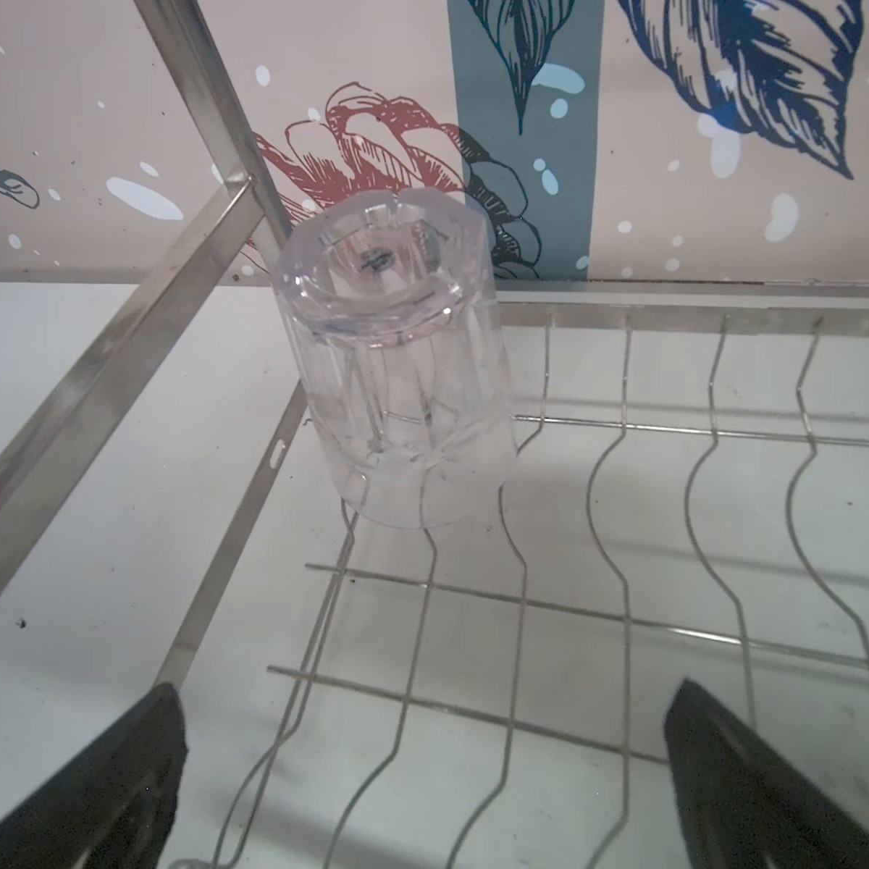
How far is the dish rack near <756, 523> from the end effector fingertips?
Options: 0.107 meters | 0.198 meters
0.198 meters
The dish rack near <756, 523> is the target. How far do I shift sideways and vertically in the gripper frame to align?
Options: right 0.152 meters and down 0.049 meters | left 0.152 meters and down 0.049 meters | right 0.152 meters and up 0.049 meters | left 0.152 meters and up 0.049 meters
right 0.152 meters and down 0.049 meters
